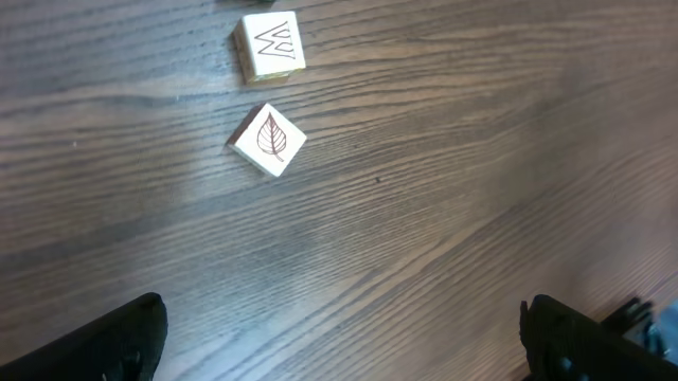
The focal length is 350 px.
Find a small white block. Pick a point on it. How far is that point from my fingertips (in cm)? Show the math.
Where the fingertips would meet: pixel (336, 313), depth ≈ 9.5 cm
Small white block: pixel (267, 141), depth ≈ 18.8 cm
Forward = object depth - fingertip depth = 18.8 - 9.5 = 9.3 cm
Right of the fingertips ≈ -3.9 cm
Down from the fingertips ≈ -6.1 cm
Total distance = √(forward² + right² + down²) = √(9.3² + (-3.9)² + (-6.1)²) = 11.8 cm
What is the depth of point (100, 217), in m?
0.185
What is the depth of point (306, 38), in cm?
22.0
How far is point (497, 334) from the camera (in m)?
0.346
